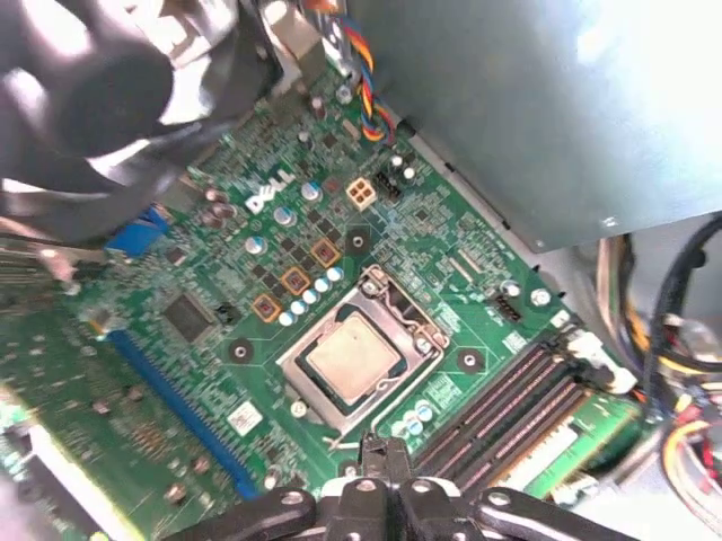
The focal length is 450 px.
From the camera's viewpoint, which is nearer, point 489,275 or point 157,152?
point 157,152

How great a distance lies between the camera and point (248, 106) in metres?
0.16

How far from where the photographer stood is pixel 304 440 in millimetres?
207

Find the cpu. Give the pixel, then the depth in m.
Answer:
(351,357), 0.202 m

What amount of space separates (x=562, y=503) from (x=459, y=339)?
82 mm

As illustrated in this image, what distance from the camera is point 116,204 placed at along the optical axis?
153 mm

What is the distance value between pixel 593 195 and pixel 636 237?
0.338 ft

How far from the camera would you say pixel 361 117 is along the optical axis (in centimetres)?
21.0

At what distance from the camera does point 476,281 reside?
20.8 cm

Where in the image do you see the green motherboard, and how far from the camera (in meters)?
(226, 338), 0.210 meters

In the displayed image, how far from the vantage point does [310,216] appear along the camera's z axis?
8.28 inches

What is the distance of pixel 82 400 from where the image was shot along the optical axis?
15.9cm

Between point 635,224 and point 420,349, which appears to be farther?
point 420,349

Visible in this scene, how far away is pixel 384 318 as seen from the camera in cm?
20.4

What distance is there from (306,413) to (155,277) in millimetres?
96

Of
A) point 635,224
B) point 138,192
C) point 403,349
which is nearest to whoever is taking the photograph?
point 635,224

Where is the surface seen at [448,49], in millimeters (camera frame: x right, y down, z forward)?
(27, -72, 140)

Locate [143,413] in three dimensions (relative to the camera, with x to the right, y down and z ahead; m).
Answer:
(-0.089, 0.056, 0.180)

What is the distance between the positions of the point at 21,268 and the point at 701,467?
0.975 feet
